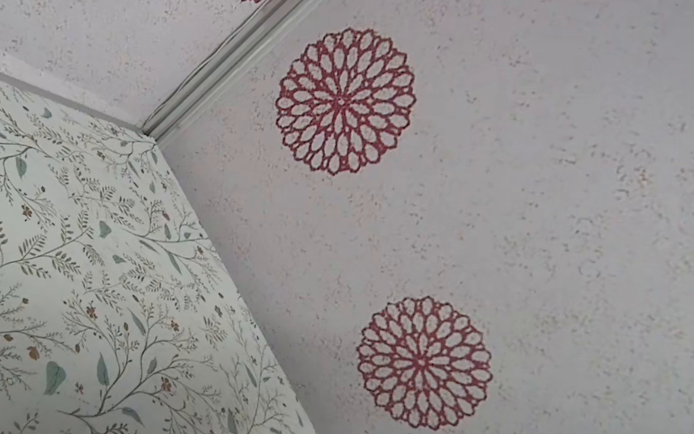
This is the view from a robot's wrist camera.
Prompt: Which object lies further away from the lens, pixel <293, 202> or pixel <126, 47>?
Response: pixel <293, 202>

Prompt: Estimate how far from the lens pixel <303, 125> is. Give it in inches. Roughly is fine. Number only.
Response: 35

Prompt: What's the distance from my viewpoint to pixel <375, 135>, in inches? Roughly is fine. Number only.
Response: 34

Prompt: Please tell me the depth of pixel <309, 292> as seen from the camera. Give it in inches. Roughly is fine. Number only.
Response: 34

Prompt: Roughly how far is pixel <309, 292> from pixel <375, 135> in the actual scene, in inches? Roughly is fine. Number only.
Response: 10

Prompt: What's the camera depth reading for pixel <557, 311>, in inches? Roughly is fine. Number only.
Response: 32

